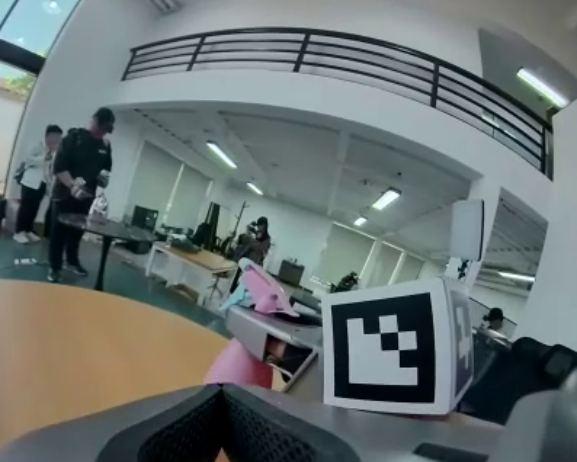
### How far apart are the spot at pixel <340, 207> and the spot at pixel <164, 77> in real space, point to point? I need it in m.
That's roughly 4.62 m.

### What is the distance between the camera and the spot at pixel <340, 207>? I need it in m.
5.81 m.

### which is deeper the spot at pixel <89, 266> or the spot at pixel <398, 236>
The more distant is the spot at pixel <398, 236>.

